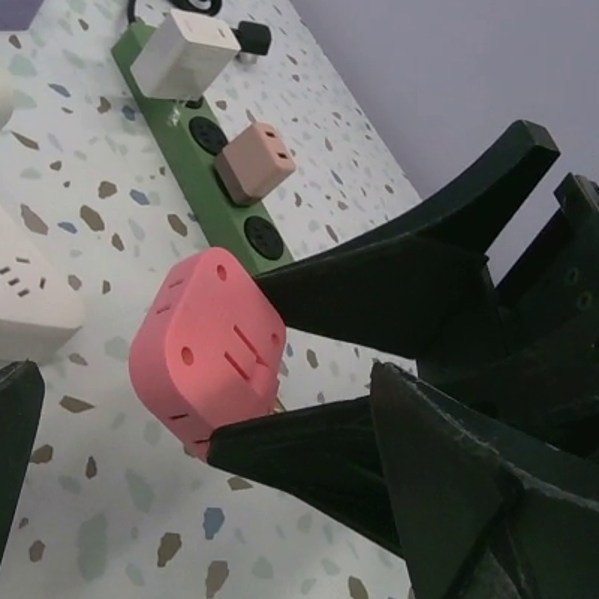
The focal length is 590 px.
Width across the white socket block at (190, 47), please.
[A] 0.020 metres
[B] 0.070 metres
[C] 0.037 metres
[B]
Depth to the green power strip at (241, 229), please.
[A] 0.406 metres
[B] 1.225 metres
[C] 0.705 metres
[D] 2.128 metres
[A]
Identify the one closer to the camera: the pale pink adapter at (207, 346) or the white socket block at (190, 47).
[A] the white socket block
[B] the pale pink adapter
[B]
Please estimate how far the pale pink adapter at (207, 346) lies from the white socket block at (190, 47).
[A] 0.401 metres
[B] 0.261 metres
[B]
